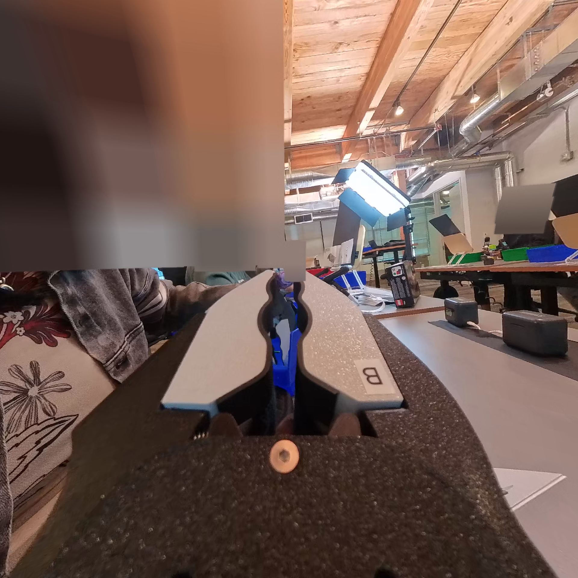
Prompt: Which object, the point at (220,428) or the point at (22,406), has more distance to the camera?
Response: The point at (22,406).

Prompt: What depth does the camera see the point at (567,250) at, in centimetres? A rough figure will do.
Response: 161cm.

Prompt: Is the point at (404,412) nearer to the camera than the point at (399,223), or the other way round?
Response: The point at (404,412).

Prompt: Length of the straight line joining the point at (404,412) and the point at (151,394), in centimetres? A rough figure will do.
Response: 7cm.

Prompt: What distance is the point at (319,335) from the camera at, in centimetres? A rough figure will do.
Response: 8cm.

